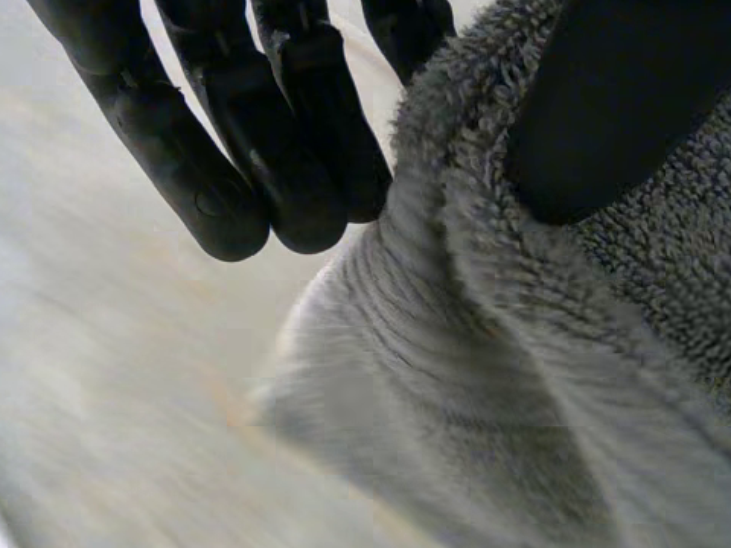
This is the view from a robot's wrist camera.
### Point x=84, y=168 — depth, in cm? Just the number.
62.6

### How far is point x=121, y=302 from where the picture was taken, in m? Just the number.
0.575

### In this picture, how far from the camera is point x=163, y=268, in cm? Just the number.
57.4

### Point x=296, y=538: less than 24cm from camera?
No.

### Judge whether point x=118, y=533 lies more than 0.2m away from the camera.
Yes.

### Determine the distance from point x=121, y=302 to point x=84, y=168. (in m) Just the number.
0.159

